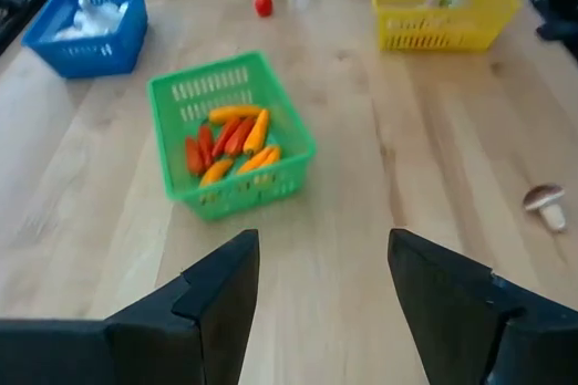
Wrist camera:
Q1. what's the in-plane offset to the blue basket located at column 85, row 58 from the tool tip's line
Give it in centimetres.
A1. The offset is 25.3 cm left and 5.8 cm up.

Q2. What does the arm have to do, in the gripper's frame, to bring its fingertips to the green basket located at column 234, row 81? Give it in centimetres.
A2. Should be 6.9 cm left, 3.5 cm up and 28.0 cm forward.

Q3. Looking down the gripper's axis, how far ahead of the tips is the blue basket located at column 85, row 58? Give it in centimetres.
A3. Around 34.7 cm to go.

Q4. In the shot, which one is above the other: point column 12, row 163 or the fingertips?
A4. In the shot, point column 12, row 163 is above the fingertips.

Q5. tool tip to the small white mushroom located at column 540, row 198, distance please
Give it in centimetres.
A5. The fingertips are 24.1 cm from the small white mushroom located at column 540, row 198.

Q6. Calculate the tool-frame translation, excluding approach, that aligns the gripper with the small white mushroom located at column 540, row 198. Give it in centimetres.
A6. The in-plane displacement from the gripper axis to the small white mushroom located at column 540, row 198 amounts to 17.9 cm right and 4.3 cm down.

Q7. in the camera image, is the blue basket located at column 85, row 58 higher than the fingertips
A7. Yes.

